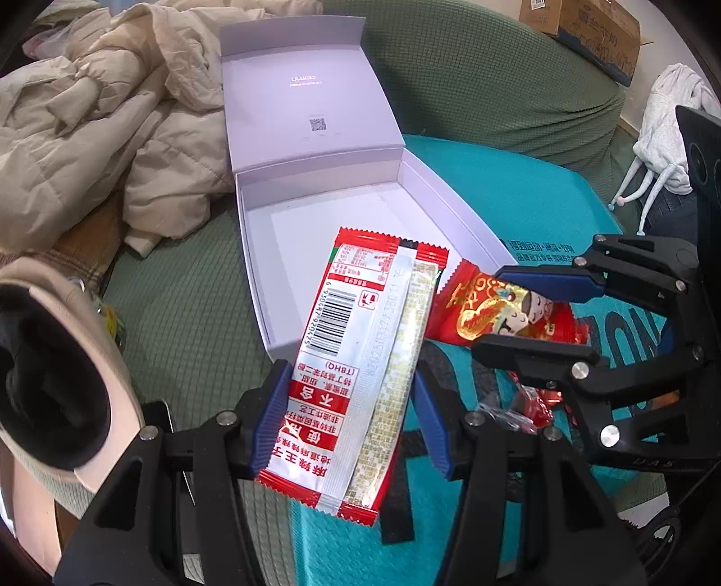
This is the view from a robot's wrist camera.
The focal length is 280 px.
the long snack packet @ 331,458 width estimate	1.9 inches
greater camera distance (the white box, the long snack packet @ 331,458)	the white box
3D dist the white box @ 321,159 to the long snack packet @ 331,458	12.0 inches
